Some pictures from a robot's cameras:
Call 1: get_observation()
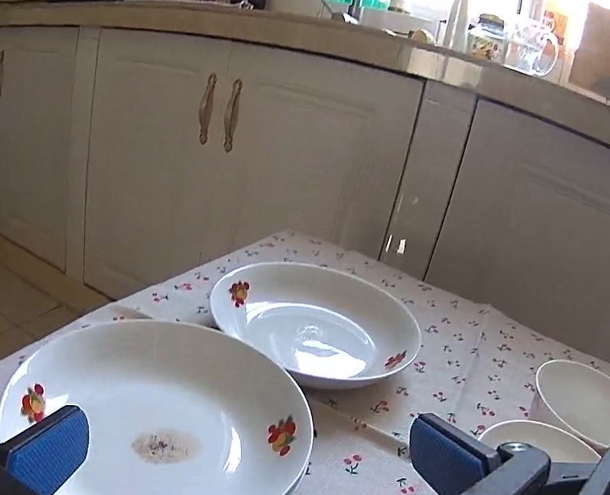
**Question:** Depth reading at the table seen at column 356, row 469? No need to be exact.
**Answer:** 304 millimetres

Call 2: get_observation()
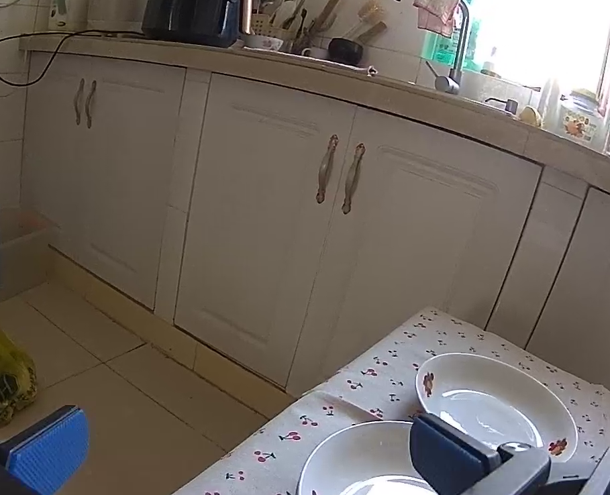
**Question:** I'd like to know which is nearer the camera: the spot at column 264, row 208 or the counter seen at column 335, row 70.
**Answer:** the counter seen at column 335, row 70

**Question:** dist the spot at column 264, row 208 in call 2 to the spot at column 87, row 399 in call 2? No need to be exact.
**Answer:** 640 millimetres

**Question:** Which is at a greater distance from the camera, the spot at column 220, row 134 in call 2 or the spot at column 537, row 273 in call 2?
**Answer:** the spot at column 220, row 134 in call 2

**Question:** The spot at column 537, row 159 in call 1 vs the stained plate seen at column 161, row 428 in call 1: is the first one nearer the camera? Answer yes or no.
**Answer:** no

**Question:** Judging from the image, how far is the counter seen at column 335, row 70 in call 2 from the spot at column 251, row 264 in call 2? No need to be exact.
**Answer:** 485 millimetres

